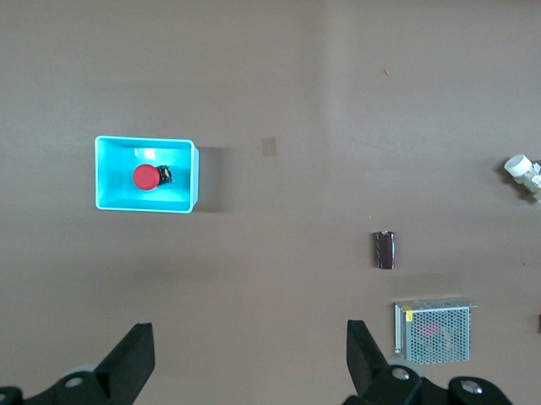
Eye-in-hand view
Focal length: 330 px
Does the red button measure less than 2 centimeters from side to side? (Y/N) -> N
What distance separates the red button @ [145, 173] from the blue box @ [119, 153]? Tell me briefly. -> approx 10.0 centimeters
